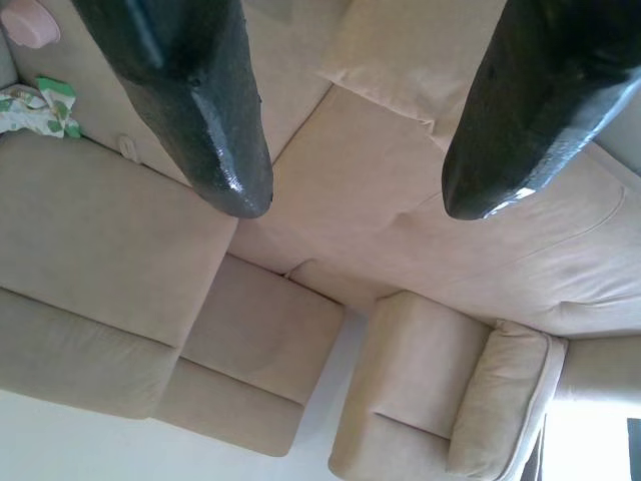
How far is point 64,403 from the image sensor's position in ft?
3.035

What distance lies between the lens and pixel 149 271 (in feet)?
3.146

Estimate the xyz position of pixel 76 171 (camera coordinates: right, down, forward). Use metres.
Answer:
(-0.561, -0.166, 0.915)

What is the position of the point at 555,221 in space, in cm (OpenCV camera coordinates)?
(46.1, -4.3, 78.0)

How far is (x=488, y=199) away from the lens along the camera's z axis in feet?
0.287

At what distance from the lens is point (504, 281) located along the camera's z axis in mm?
983

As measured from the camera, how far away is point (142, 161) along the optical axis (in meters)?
0.952

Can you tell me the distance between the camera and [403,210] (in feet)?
2.825

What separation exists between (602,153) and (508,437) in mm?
824

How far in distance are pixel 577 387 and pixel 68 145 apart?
4.935 ft

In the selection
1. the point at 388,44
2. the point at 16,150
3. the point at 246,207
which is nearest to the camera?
the point at 246,207

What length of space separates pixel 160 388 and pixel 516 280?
0.913 metres

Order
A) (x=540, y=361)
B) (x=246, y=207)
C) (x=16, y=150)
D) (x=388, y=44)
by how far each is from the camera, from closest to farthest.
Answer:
(x=246, y=207), (x=388, y=44), (x=16, y=150), (x=540, y=361)

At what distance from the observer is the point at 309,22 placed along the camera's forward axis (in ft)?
1.747

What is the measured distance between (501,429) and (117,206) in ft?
3.898

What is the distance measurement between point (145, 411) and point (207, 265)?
15.26 inches

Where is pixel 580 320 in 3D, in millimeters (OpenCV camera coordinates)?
(699, 205, 1065)

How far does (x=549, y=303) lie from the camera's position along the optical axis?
1025 millimetres

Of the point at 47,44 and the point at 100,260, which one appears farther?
the point at 100,260

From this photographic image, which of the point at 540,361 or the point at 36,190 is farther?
the point at 540,361

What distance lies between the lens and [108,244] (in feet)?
3.069

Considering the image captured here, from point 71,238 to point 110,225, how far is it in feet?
0.292

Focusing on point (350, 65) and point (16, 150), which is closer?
point (350, 65)
